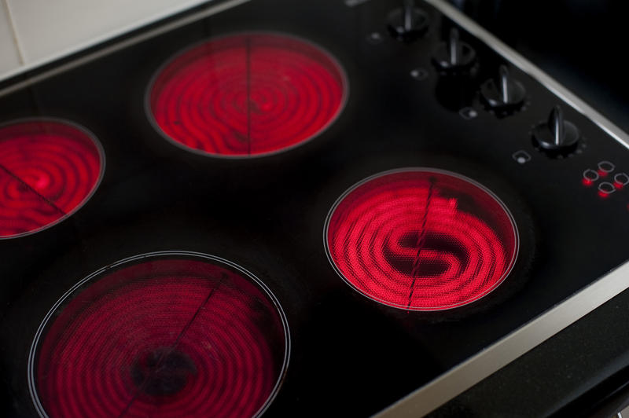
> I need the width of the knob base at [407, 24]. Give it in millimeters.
38 mm
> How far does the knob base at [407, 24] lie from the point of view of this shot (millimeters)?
1010 mm
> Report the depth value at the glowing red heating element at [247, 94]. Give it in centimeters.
98.7 cm
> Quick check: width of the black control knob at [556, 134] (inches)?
1.4 in
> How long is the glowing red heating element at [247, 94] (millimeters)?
179 mm
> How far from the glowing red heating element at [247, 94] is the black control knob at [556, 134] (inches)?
10.9 in
